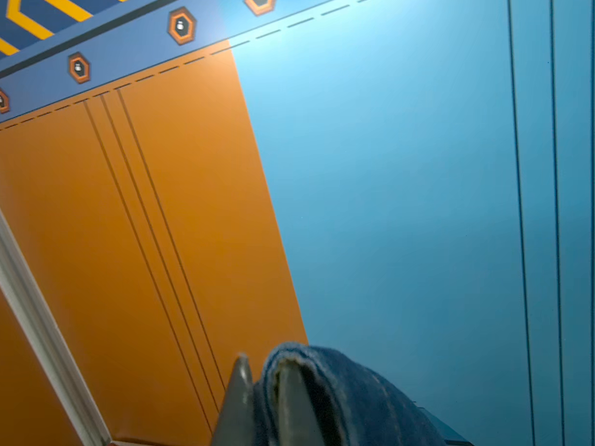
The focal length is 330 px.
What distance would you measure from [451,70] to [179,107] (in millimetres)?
370

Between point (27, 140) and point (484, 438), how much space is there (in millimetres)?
930

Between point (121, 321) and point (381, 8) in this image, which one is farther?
point (121, 321)

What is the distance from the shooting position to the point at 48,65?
482mm

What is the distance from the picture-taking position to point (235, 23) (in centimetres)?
40.7

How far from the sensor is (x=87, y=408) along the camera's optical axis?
0.822 metres

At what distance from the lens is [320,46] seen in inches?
15.85

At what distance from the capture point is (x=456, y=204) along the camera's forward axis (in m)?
0.456

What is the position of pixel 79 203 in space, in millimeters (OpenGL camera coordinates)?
(-416, 35, -587)

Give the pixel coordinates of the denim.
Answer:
(366, 420)

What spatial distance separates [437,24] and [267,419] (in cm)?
42.3

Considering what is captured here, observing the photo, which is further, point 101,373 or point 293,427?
point 101,373

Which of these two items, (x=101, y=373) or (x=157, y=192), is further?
(x=101, y=373)

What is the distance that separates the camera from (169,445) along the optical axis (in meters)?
0.825

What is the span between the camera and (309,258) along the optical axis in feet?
1.754

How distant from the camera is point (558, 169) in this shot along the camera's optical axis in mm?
416

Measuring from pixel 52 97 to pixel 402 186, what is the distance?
0.582m

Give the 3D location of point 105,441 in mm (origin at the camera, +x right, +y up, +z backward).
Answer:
(-501, -526, -862)
